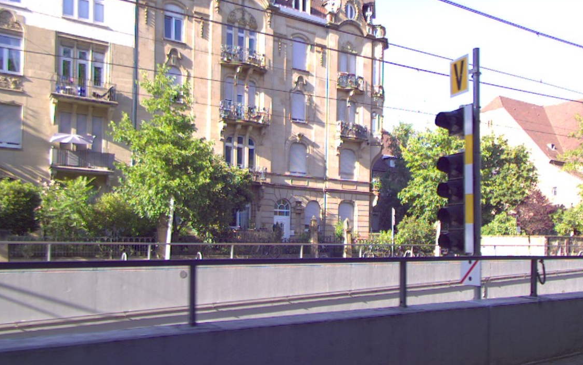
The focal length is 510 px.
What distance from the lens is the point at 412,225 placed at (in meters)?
35.7

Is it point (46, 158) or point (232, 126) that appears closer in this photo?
point (46, 158)

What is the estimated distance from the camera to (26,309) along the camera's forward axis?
9.78 metres

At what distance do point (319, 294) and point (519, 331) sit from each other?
336 inches

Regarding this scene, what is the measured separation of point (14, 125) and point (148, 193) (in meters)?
11.9

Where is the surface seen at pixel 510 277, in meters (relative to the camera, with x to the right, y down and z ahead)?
(7.83, 3.24, 17.88)

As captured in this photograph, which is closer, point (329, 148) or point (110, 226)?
point (110, 226)

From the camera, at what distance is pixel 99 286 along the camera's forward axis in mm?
10564

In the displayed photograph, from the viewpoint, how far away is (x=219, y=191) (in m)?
26.2

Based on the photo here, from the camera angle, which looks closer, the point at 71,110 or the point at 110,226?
the point at 110,226

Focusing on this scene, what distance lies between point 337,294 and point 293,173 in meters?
22.4

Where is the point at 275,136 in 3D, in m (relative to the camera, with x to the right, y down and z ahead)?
(-1.08, -2.92, 35.31)

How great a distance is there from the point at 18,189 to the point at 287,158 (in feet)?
56.8

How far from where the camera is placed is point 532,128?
69.1m

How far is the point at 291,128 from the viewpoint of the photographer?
3611cm

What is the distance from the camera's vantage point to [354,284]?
554 inches

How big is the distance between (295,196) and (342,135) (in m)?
5.63

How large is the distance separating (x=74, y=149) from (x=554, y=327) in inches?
1088

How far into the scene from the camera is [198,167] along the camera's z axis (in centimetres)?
2207

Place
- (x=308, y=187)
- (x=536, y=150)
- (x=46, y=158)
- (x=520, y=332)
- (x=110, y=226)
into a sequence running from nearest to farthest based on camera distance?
(x=520, y=332), (x=110, y=226), (x=46, y=158), (x=308, y=187), (x=536, y=150)

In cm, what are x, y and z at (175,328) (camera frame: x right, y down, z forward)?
(-260, 315, 1134)

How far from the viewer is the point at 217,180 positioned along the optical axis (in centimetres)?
2249

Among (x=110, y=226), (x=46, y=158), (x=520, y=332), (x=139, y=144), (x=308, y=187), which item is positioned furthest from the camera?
(x=308, y=187)
